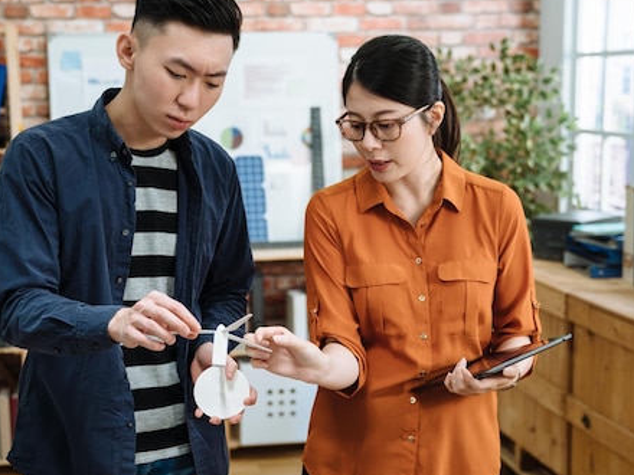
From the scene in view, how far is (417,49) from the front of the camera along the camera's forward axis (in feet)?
6.07

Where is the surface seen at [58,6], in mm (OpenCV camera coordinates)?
(-1152, -1030, 4270)

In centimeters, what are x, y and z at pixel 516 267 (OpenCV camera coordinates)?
(40, 6, 192)

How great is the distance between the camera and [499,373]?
1.79 metres

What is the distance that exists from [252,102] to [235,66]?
18 centimetres

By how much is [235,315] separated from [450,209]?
1.57ft

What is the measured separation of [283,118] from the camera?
4469 millimetres

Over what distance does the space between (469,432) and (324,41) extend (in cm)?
288

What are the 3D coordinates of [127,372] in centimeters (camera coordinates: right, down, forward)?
(-35, 25, 177)

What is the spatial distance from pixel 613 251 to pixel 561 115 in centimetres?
78

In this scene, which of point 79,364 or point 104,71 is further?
point 104,71

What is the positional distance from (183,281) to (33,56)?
9.26ft

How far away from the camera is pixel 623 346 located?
3.12 m

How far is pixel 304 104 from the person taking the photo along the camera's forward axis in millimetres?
4478

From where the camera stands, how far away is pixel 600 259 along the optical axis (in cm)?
368

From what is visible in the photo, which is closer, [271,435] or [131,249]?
[131,249]

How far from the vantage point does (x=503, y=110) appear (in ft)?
15.1

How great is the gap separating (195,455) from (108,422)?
18 centimetres

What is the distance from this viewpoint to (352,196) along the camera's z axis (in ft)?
6.33

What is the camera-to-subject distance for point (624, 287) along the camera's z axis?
11.3 feet
